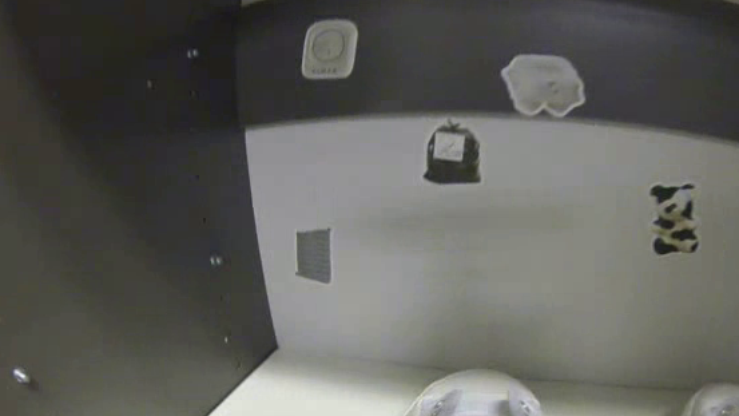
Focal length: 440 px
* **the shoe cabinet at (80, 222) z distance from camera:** 17.4 centimetres
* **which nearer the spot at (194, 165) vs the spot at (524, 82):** the spot at (524, 82)
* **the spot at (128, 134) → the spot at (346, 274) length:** 17.5 centimetres
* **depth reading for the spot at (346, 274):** 28.9 centimetres
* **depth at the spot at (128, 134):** 20.3 centimetres
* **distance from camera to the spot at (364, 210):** 27.1 centimetres
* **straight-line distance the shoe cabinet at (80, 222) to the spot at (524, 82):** 24.1 centimetres
